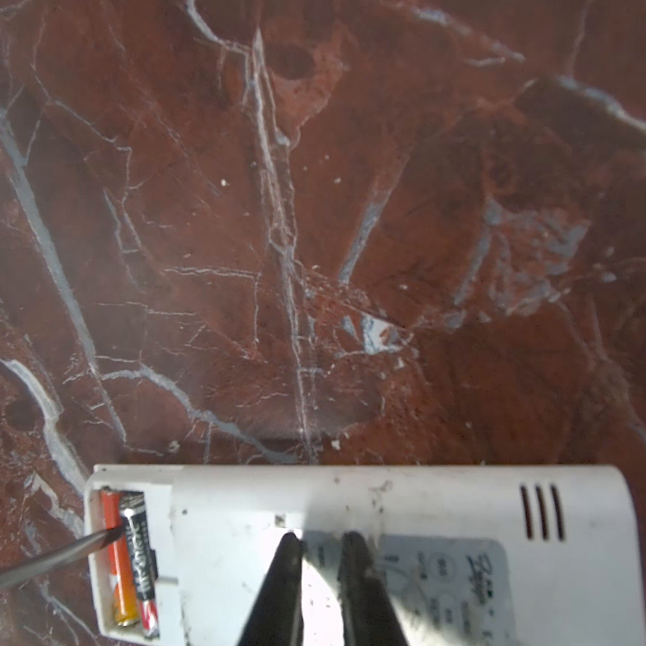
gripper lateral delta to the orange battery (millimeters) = left 61
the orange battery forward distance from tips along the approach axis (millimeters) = 15
